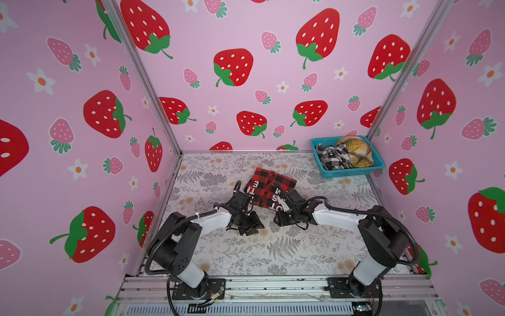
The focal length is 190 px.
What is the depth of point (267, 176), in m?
1.04
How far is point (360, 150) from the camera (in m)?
1.08
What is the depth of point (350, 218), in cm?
53.2
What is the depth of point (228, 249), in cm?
85.6
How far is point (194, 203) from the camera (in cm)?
100.2
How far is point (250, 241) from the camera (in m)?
0.88
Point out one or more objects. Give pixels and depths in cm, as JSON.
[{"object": "black white plaid shirt", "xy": [336, 157], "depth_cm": 107.2}, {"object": "aluminium base rail frame", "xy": [406, 295], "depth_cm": 74.3}, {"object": "teal plastic basket", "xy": [378, 164], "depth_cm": 106.3}, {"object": "yellow plaid shirt", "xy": [359, 153], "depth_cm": 108.4}]
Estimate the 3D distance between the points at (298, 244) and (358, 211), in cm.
42.3
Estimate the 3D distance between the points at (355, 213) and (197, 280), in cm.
53.5
